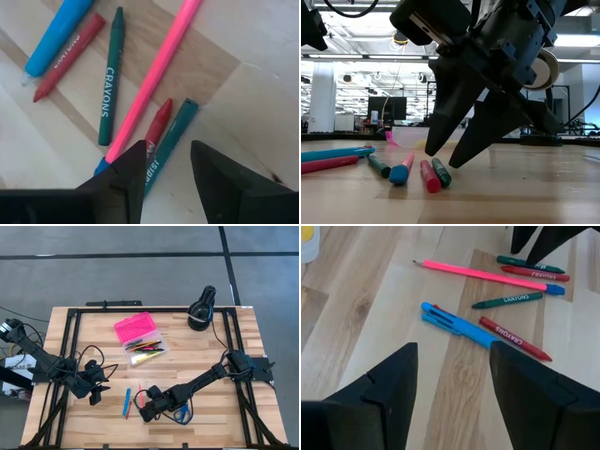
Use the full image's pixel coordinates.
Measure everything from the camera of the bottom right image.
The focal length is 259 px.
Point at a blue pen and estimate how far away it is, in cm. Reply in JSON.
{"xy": [456, 325], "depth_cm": 26.4}
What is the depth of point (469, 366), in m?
0.262
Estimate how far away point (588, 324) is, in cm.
30.5
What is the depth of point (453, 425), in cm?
24.0
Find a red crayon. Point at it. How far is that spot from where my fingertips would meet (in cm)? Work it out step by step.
Where the fingertips would meet: at (456, 354), depth ≈ 11.0 cm
Red crayon: at (514, 338), depth ≈ 27.6 cm
Ahead = object depth - fingertip depth = 27.6 - 11.0 = 16.6 cm
Right of the fingertips ≈ 7.8 cm
Down from the fingertips ≈ 1.2 cm
Distance = √(ahead² + right² + down²) = √(16.6² + 7.8² + 1.2²) = 18.4 cm
